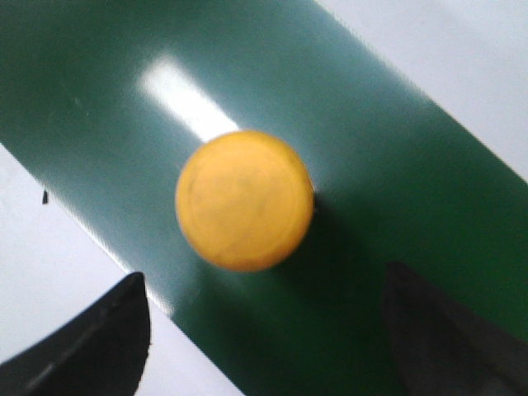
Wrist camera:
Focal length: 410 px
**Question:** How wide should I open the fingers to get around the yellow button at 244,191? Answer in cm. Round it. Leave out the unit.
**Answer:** 4

